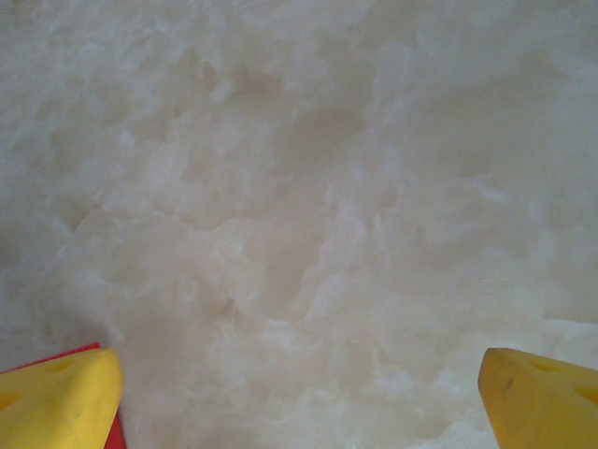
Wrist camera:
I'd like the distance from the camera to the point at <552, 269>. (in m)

About 0.149 metres.

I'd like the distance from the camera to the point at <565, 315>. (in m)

About 0.145 metres.

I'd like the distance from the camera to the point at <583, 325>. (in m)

About 0.143 metres.

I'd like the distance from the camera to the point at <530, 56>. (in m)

About 0.162 metres.

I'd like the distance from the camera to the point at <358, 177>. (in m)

About 0.186 metres.

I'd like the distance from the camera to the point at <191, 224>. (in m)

About 0.224 metres.

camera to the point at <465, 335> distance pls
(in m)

About 0.158 metres.

